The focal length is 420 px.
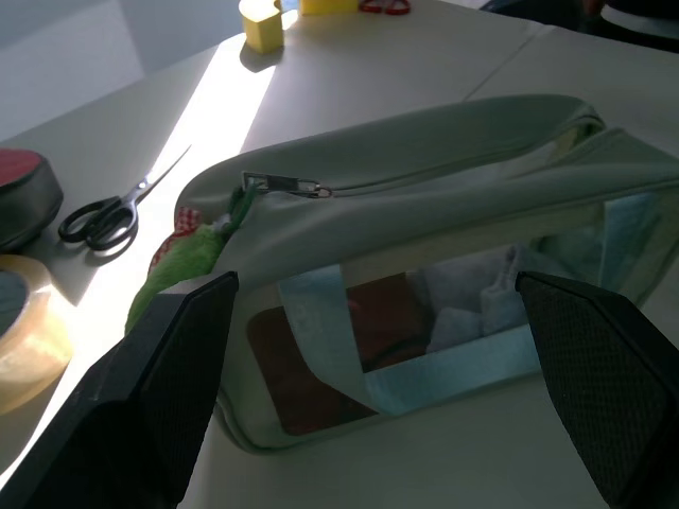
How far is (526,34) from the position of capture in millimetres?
643

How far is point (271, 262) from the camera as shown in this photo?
5.94 inches

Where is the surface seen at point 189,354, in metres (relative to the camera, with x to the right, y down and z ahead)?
(-0.026, 0.017, 0.072)

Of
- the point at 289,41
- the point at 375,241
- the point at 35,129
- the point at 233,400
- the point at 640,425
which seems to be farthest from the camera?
the point at 289,41

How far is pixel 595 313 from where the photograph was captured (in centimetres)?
7.3

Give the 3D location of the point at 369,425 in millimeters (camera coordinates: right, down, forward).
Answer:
(18, 101, 249)

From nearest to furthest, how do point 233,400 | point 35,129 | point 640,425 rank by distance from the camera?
1. point 640,425
2. point 233,400
3. point 35,129

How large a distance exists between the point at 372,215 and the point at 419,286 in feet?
0.310

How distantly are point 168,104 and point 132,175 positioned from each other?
0.458ft

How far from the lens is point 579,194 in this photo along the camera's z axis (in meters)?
0.172

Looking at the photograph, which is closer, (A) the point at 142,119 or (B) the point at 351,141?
(B) the point at 351,141

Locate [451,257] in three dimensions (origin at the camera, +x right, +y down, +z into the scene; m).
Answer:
(0.046, 0.000, 0.171)

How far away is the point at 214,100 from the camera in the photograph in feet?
1.679

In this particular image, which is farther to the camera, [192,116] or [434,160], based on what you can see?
[192,116]

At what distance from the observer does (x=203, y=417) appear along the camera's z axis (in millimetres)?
78

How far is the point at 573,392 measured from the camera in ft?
0.259

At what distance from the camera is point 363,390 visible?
0.187 metres

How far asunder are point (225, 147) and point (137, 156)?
91mm

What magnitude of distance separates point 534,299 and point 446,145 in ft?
0.426

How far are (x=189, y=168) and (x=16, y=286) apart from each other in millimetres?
196

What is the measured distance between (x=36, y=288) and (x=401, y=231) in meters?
0.249

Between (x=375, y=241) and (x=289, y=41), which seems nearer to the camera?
(x=375, y=241)

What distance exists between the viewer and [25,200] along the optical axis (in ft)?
1.024
